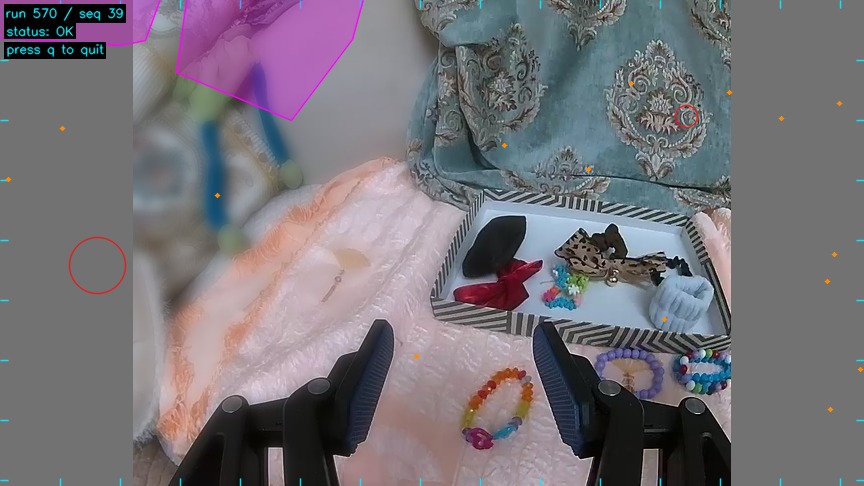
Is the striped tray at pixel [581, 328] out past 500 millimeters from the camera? No.
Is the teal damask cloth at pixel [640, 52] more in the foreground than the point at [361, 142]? Yes.
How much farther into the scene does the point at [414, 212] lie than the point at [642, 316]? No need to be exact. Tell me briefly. I'd say 232 millimeters.
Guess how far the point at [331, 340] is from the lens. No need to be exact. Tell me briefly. Its depth is about 286 millimeters.
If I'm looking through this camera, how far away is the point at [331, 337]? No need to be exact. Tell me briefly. Around 288 millimeters.
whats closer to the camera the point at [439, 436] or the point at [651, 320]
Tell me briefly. The closer one is the point at [439, 436].
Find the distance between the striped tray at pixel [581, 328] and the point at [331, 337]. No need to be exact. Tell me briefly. Close to 239 millimeters.
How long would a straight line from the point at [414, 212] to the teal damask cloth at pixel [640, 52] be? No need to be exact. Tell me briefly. My estimate is 509 millimeters.
